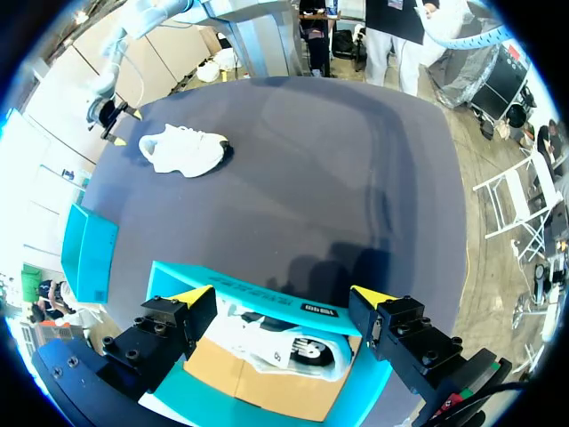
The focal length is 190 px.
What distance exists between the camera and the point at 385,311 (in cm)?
6.9

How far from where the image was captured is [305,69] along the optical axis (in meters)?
0.951

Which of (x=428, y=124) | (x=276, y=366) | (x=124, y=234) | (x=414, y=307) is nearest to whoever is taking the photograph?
(x=414, y=307)

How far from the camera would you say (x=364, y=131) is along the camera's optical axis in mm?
403

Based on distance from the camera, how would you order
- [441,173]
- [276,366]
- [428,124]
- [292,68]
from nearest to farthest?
[276,366] → [441,173] → [428,124] → [292,68]

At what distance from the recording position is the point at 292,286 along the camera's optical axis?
1.092 ft

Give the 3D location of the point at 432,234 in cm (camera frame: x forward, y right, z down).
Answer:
(30.7, 31.8, 3.6)

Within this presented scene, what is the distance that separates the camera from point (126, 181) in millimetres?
527

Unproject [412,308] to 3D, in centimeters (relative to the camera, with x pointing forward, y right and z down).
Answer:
(6.5, 6.0, 4.2)

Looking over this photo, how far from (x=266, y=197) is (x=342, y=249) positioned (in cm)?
18.7

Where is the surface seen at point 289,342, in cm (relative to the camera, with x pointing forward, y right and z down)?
(21.4, 0.8, 16.8)

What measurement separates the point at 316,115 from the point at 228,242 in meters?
0.384

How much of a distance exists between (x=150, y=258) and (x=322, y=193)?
0.466 m

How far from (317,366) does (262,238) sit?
0.846 ft

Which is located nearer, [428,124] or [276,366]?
[276,366]

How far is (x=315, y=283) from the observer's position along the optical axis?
0.328 metres

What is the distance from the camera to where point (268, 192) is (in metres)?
0.397

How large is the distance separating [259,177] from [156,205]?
31.6 cm

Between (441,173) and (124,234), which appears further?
(124,234)

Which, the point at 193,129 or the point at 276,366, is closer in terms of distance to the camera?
the point at 276,366

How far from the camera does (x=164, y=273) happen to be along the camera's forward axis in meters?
0.261

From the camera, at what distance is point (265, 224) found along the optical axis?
0.377 meters

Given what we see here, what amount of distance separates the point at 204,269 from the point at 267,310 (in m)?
0.204
